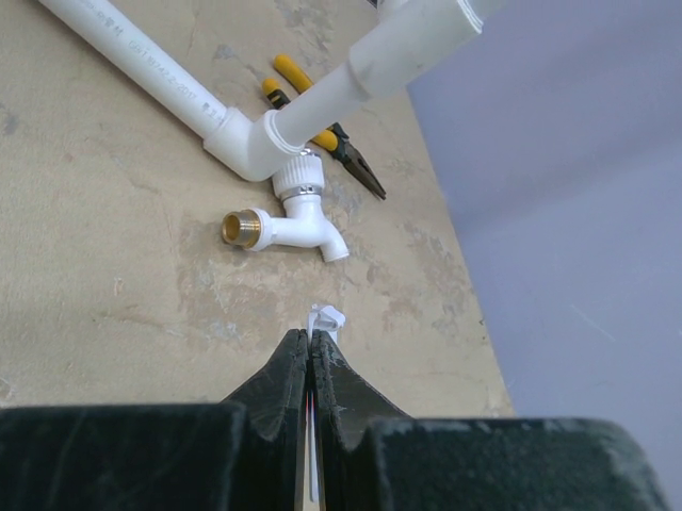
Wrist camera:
Operator: Work out whether the point at (557, 246) or the white faucet seen at (282, 226) is the more distant one.
(a) the white faucet seen at (282, 226) (b) the point at (557, 246)
Robot: b
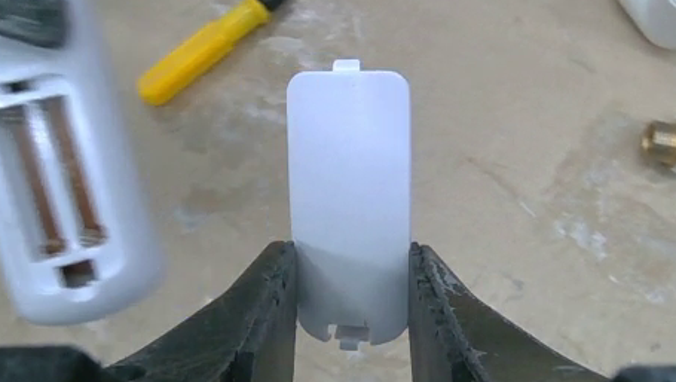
Operator: Work out whether the yellow-handled screwdriver seen at (219, 39) or the remote control seen at (42, 171) is the more distant one.
(a) the remote control (b) the yellow-handled screwdriver
Robot: b
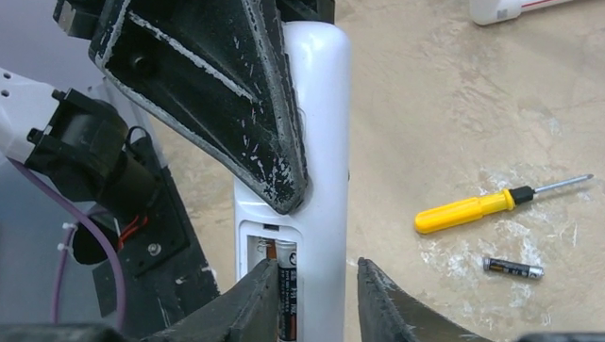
Operator: Work out whether the point at (26, 38) or the white remote control seen at (323, 154) is the more distant one.
(a) the point at (26, 38) (b) the white remote control seen at (323, 154)
Robot: a
